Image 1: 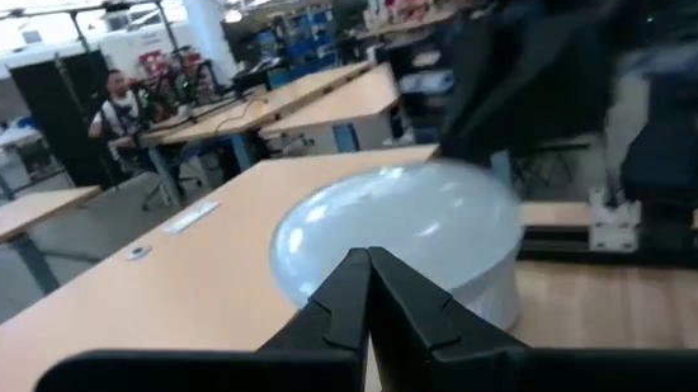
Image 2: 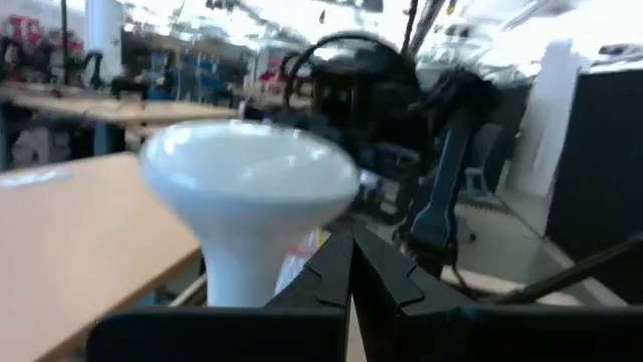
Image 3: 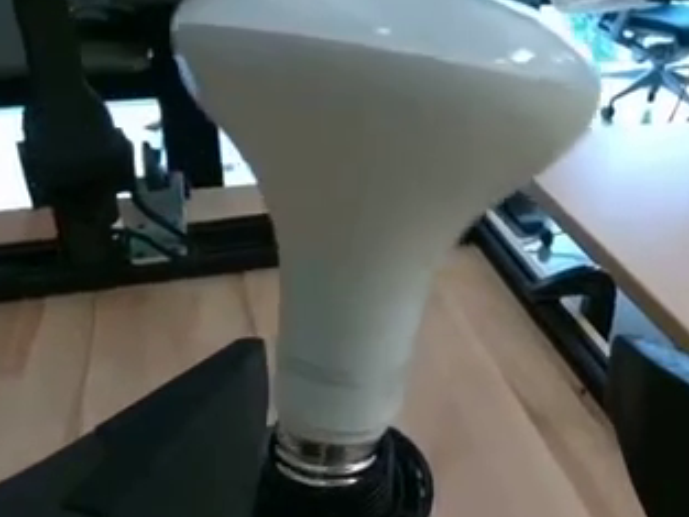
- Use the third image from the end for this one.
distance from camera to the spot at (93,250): 3.18 meters
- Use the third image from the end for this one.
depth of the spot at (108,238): 3.33 meters
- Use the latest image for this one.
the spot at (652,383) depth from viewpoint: 0.09 meters
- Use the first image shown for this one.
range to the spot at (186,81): 3.59 meters
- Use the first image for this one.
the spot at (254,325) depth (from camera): 0.65 meters
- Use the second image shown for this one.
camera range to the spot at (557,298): 0.69 meters
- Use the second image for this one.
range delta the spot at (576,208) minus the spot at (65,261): 2.15 meters
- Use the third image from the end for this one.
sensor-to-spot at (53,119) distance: 3.22 meters
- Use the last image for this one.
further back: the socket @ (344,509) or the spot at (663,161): the spot at (663,161)
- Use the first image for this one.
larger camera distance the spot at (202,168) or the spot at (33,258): the spot at (202,168)
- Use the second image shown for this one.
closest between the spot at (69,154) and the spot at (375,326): the spot at (375,326)
